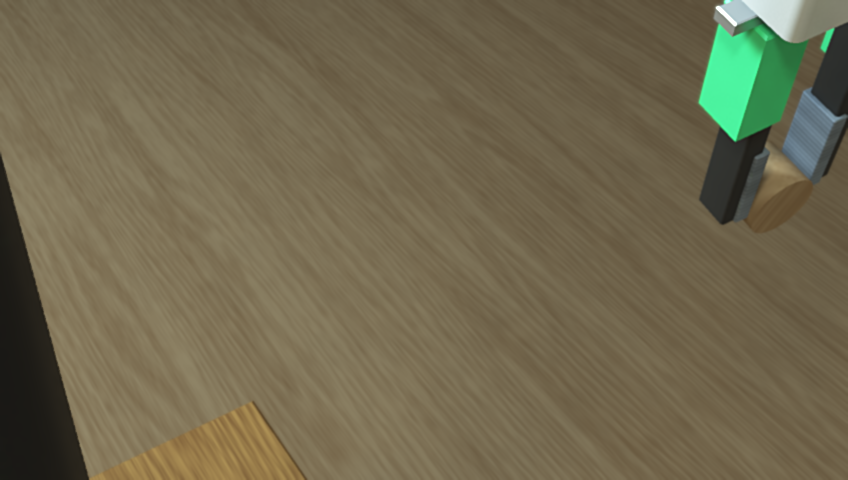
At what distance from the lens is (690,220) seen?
1.939 metres

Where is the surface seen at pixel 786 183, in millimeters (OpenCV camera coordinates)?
(154, -24, 445)

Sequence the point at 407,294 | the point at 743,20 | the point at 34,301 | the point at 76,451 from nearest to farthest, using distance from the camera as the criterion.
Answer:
the point at 34,301, the point at 76,451, the point at 743,20, the point at 407,294

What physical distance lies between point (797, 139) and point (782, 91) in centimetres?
7.8

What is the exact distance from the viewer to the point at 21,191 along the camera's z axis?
197.6cm

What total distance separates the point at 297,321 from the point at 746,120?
1.400 metres

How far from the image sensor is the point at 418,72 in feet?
7.522

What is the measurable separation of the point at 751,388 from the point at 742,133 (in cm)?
133.9

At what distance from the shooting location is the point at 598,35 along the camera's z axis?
241.7 cm

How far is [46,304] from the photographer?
69.23 inches

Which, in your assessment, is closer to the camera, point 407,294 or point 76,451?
point 76,451

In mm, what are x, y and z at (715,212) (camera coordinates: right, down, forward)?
(126, -12, 452)

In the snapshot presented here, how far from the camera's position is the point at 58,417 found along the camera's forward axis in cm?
19.1

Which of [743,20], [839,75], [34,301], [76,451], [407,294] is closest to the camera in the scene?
[34,301]

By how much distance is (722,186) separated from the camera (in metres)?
0.439

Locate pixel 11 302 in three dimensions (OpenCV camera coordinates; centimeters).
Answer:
(-6.5, 1.0, 16.6)

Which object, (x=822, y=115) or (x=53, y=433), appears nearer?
(x=53, y=433)

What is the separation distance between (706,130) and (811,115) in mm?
1767

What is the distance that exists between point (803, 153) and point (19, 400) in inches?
14.53

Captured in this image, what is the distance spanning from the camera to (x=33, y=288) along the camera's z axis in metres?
0.175

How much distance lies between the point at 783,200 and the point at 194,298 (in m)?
1.432

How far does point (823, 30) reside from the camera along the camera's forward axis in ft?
1.130
